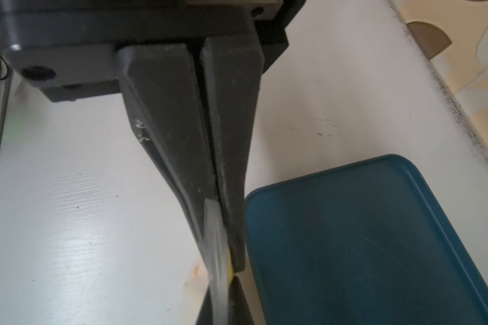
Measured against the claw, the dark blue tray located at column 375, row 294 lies right.
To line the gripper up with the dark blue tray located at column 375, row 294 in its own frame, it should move 17.7 centimeters to the right and 16.0 centimeters down.
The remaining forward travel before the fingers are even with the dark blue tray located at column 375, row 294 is 11.4 centimeters.
